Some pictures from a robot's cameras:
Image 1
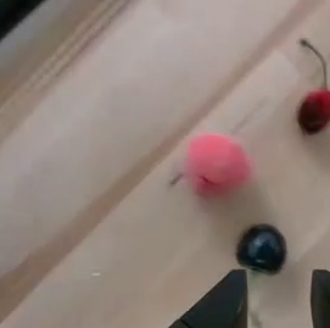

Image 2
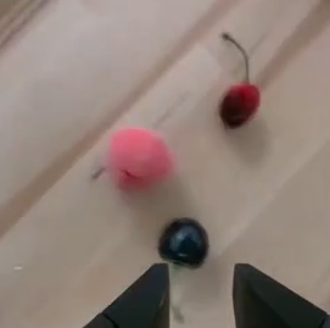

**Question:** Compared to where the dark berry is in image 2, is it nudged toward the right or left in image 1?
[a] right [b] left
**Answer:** [a] right

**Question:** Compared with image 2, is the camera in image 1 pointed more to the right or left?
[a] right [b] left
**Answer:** [b] left

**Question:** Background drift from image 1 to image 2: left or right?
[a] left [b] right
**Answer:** [a] left

